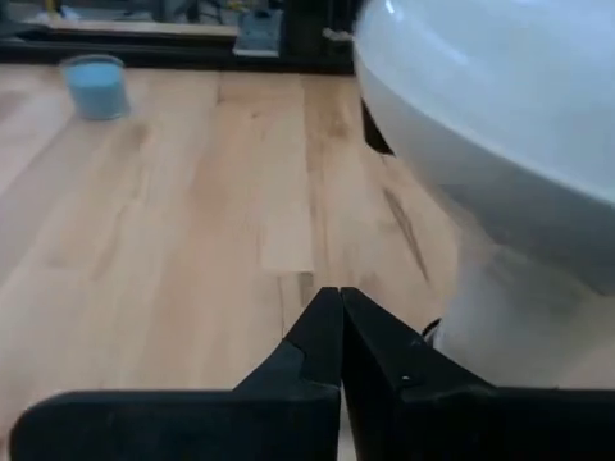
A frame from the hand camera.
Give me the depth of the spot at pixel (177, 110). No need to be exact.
Close to 41cm.
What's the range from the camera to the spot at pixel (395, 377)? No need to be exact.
Its depth is about 6cm.
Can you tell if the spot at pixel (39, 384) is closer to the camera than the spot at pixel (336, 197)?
yep
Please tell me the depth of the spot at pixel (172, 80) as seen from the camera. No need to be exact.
The camera is 47cm from the spot at pixel (172, 80).
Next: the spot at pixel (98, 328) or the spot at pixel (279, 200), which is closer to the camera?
Should be the spot at pixel (98, 328).
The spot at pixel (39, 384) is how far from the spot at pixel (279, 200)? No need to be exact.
About 18cm.
